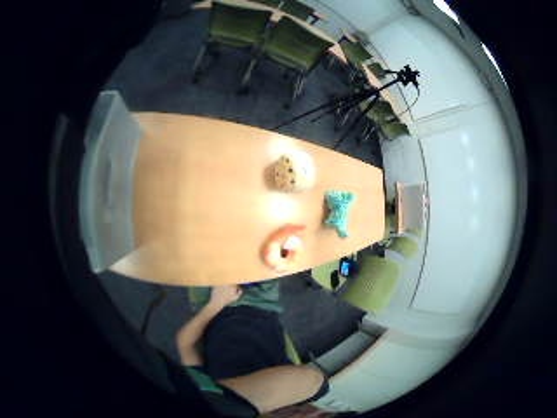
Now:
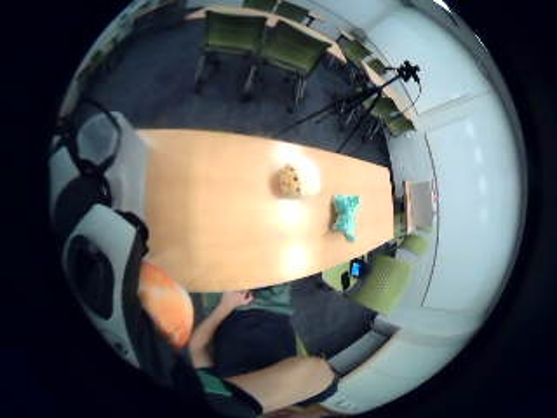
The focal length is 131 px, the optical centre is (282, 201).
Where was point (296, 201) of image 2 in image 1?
[290, 194]
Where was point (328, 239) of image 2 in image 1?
[320, 235]
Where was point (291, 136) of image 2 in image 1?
[287, 132]
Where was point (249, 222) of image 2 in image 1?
[241, 213]
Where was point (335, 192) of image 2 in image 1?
[329, 187]
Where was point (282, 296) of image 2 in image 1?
[271, 293]
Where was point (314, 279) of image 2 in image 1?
[303, 276]
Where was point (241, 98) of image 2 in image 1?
[238, 91]
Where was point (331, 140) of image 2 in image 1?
[326, 138]
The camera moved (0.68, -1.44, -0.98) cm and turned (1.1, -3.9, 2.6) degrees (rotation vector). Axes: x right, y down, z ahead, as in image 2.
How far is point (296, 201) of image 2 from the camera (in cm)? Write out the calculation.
In image 1: (290, 194)
Lens distortion: small
Corrected for the turn = (290, 194) rotated by (-1.1, 3.9, -2.6) degrees = (299, 196)
Shift in y = 196 - 201 = -5 px, too small to triangulate
Estimated depth: about 41.5 cm
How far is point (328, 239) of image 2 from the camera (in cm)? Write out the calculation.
In image 1: (320, 235)
Lens distortion: small
Corrected for the turn = (320, 235) rotated by (-1.1, 3.9, -2.6) degrees = (332, 236)
Shift in x = 332 - 328 = 4 px, too small to triangulate
Estimated depth: about 46.3 cm
